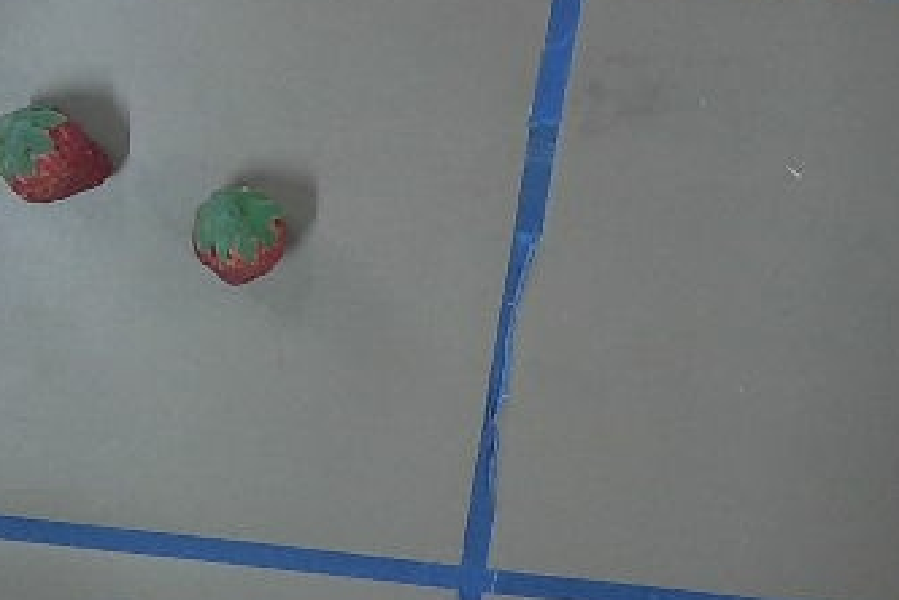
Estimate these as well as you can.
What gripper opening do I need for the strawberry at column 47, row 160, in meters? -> 0.032 m
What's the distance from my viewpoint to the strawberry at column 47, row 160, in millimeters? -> 398 mm
